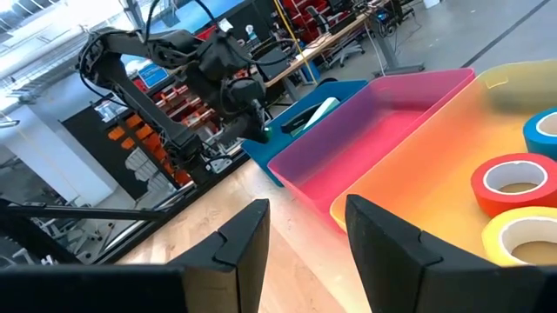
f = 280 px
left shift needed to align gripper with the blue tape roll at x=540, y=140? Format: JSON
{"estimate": false}
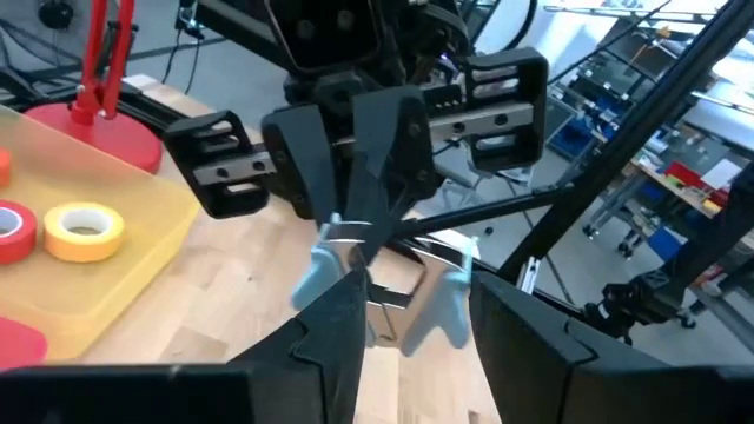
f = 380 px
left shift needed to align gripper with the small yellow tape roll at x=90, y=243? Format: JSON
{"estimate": true}
